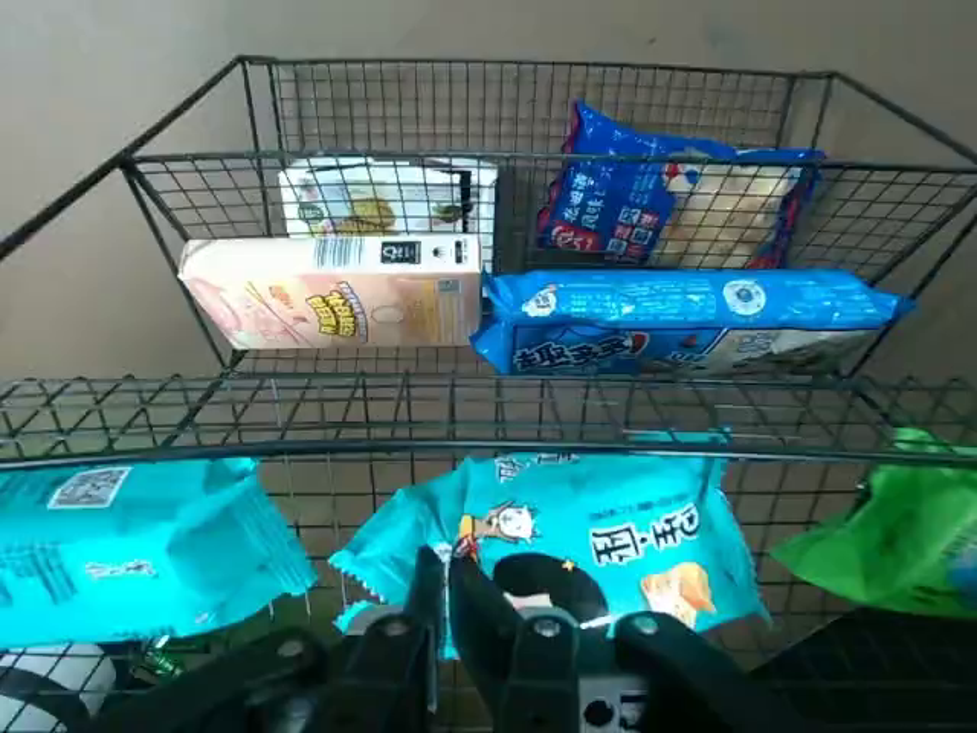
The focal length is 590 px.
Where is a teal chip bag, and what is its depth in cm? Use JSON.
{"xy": [602, 538], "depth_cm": 15.4}
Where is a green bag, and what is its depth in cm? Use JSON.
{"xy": [901, 553], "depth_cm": 15.4}
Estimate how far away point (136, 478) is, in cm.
15.4
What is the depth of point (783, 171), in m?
0.428
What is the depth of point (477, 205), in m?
0.435
